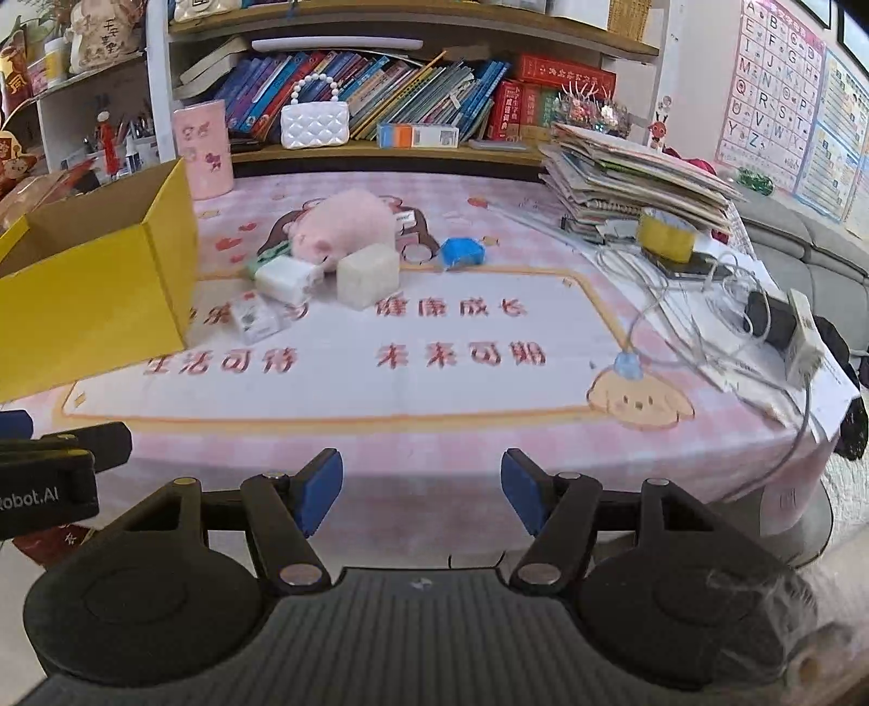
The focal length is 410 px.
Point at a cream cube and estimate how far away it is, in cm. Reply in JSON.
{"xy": [368, 276], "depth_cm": 35.2}
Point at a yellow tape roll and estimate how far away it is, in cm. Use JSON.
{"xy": [666, 234], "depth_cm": 46.0}
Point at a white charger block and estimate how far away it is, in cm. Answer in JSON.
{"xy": [285, 280], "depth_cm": 35.2}
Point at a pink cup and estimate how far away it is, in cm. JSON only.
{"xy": [202, 152], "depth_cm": 53.5}
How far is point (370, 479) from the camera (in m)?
0.245
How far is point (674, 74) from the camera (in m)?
0.531
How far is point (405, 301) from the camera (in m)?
0.383
